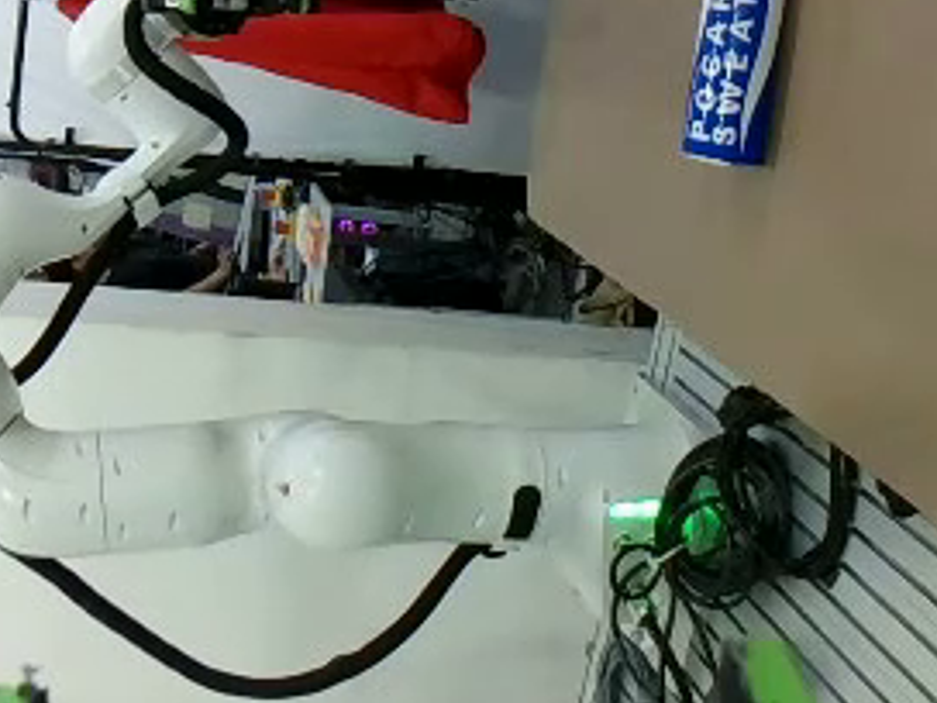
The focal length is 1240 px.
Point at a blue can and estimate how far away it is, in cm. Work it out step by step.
Pixel: (735, 63)
Endpoints: (699, 54), (781, 65)
Span in pixels = √((781 − 699)² + (65 − 54)²) = 83 px
Actual span ≈ 5.3 cm
Depth = focal length × actual span / span in pixels = 1240 × 5.3 / 83 = 79.2 cm
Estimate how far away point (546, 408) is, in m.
2.120
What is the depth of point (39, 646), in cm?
195.0
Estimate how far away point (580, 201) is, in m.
1.094
